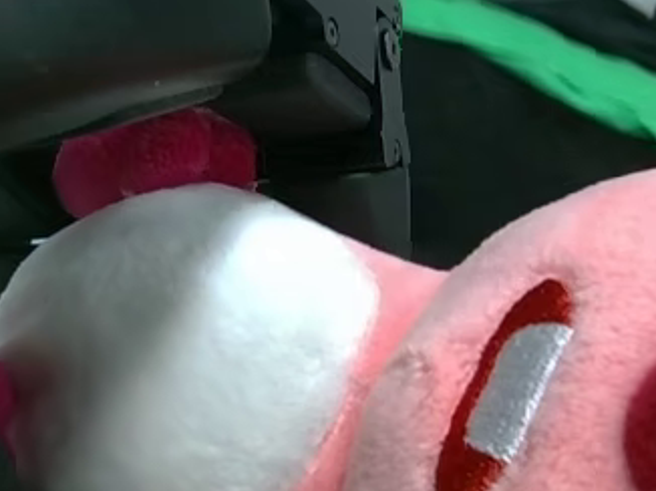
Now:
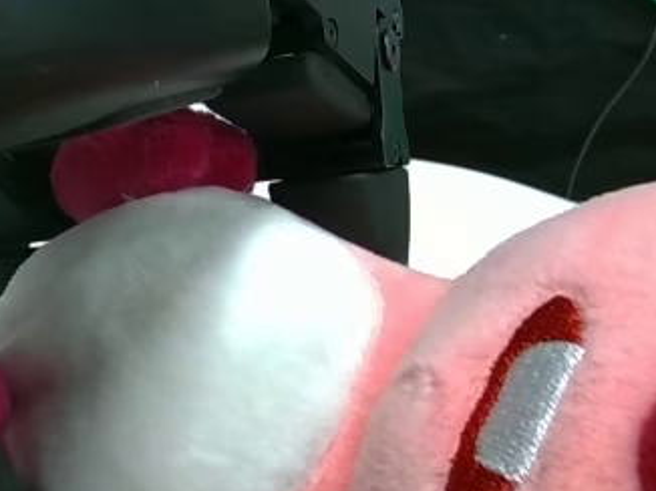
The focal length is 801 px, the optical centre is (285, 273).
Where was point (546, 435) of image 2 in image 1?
moved
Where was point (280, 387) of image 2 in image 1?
moved
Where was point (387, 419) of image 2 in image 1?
moved
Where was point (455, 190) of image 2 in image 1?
hidden
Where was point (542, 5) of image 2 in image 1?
hidden
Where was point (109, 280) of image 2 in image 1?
moved
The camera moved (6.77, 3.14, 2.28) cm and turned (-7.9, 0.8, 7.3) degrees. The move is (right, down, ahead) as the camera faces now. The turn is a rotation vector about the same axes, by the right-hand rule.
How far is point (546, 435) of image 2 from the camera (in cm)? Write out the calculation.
Match in image 1: it moved, so can't triangulate
Estimated depth ≈ 7.8 cm
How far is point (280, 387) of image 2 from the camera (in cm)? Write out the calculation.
Match in image 1: it moved, so can't triangulate
Estimated depth ≈ 9.6 cm
